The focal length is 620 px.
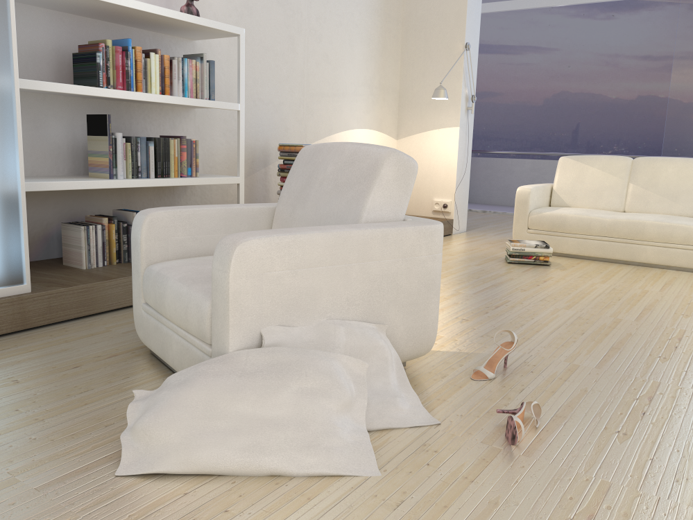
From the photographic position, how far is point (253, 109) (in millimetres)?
4690

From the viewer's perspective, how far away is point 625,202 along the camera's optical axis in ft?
17.6

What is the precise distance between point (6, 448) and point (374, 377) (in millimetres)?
1070

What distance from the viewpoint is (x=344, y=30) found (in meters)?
5.52

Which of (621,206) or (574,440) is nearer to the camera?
(574,440)

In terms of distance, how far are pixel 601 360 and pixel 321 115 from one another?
3545 mm

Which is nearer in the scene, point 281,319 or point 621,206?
point 281,319

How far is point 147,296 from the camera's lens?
7.68ft

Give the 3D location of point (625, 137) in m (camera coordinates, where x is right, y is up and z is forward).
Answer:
(5.87, 2.58, 12.90)

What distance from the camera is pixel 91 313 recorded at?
2.94 m

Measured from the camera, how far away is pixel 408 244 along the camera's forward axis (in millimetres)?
2141

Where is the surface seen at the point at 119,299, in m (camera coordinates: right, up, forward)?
(-1.13, -0.20, 3.07)

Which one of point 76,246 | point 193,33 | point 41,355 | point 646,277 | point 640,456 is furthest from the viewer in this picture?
point 646,277

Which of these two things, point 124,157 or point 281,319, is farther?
point 124,157

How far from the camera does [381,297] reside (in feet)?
6.91

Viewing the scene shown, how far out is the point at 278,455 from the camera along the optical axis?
158 cm

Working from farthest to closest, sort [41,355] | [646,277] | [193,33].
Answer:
1. [646,277]
2. [193,33]
3. [41,355]

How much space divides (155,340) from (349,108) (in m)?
3.90

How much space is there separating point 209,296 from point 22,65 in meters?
2.14

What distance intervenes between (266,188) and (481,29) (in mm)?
8945

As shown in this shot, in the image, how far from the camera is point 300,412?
165cm

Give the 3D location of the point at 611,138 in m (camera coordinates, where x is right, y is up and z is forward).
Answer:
(5.56, 2.56, 12.88)

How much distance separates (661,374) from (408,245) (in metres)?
1.17
